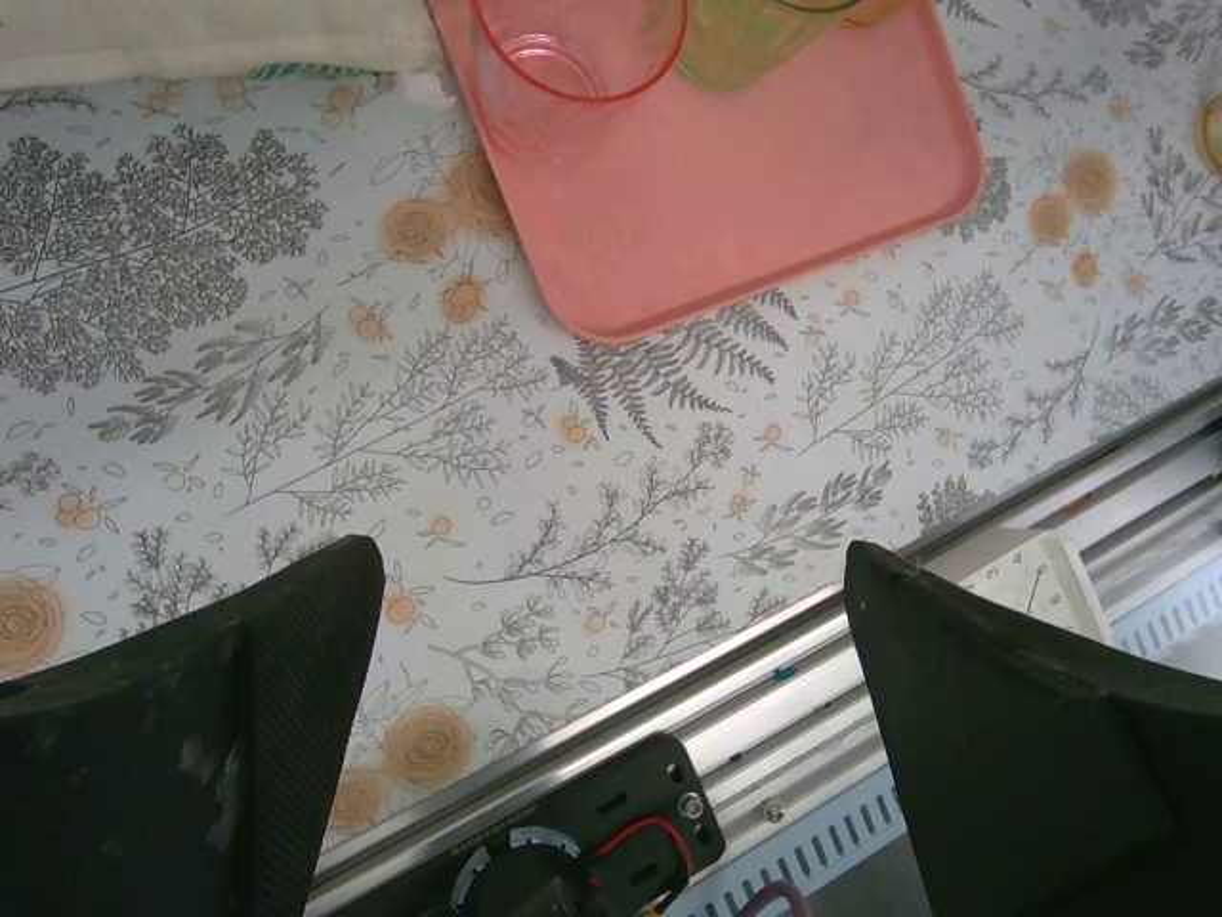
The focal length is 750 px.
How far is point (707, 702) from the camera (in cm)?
38.5
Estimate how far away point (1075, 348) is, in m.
0.449
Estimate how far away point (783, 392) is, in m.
0.398
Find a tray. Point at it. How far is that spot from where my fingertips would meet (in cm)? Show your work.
Where the fingertips would meet: at (609, 554), depth: about 14.9 cm
Tray: at (715, 195), depth: about 38.7 cm
Ahead = object depth - fingertip depth = 38.7 - 14.9 = 23.8 cm
Right of the fingertips: about 5.7 cm
Down from the fingertips: about -15.6 cm
Total distance = sqrt(ahead^2 + right^2 + down^2) = sqrt(23.8^2 + 5.7^2 + (-15.6)^2) = 29.0 cm
